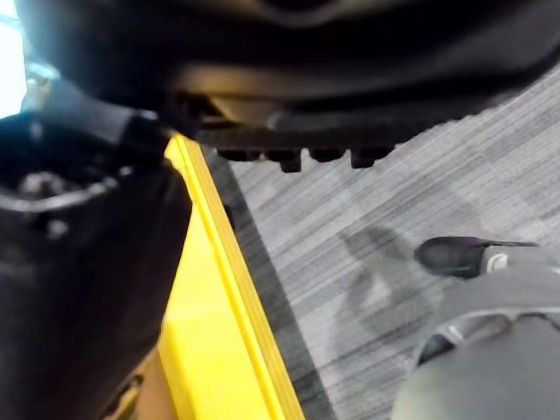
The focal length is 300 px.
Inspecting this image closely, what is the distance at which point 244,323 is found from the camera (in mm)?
470

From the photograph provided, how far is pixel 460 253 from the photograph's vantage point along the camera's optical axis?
1.660 feet

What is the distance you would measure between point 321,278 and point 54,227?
625 millimetres

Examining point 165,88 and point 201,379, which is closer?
point 165,88

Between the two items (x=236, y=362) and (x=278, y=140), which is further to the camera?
(x=236, y=362)

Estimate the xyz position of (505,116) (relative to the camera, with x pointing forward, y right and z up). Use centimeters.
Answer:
(53.3, 39.1, 16.1)

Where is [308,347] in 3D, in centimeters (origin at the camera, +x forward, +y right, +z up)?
(63.6, 6.1, -29.0)

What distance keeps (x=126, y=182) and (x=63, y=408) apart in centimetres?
4.2

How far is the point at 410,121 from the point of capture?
0.062m

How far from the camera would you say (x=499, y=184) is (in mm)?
526

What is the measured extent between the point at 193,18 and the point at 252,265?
0.694 metres

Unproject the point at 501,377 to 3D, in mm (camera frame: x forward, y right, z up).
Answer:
(134, 98, -74)

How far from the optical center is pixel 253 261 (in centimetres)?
71.4

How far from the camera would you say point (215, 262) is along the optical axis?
50.5 cm

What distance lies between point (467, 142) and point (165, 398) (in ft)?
2.213

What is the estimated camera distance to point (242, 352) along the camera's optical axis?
1.512 ft

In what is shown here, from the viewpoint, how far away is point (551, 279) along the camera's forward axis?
0.203 metres

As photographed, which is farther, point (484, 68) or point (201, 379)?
point (201, 379)

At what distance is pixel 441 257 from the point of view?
52.7cm

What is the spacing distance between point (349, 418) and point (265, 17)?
0.709 m

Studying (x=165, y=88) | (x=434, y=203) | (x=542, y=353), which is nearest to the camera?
(x=165, y=88)

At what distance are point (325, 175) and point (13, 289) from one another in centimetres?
63.8

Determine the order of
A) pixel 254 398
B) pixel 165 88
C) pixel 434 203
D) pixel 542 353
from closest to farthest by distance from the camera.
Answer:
pixel 165 88, pixel 542 353, pixel 254 398, pixel 434 203
